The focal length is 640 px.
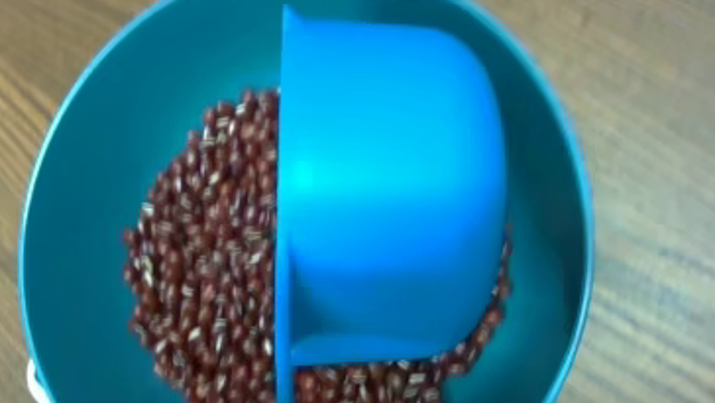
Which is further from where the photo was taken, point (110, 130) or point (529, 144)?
point (110, 130)

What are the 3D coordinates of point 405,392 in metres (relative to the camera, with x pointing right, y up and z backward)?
(0.016, -0.063, -0.210)

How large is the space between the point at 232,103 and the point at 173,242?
0.056 m

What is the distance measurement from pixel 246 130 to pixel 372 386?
10.0 cm

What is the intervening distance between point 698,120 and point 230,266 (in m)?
0.188

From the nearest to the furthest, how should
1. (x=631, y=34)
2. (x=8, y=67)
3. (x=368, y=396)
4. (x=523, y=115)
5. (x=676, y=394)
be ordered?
(x=523, y=115)
(x=368, y=396)
(x=676, y=394)
(x=631, y=34)
(x=8, y=67)

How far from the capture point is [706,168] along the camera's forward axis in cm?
25.4

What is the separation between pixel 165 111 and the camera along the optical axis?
226 millimetres

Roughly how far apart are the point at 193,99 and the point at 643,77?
0.177m

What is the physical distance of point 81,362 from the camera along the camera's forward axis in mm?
196

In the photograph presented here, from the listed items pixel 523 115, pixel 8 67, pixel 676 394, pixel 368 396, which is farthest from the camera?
pixel 8 67

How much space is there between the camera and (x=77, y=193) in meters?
0.208

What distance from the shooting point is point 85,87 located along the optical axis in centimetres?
19.7

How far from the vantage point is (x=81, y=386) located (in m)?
0.191

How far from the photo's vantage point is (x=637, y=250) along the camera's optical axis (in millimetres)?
254

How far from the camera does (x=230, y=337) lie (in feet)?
0.719

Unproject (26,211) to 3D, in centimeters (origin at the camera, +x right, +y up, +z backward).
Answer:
(-10.4, -0.3, -19.3)

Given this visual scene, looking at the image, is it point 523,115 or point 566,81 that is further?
point 566,81

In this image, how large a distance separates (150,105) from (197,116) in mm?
21

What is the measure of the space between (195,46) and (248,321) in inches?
3.77

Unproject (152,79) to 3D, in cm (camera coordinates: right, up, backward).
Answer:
(-7.0, 4.1, -21.4)

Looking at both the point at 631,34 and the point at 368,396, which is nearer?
the point at 368,396

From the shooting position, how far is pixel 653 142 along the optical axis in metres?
0.260
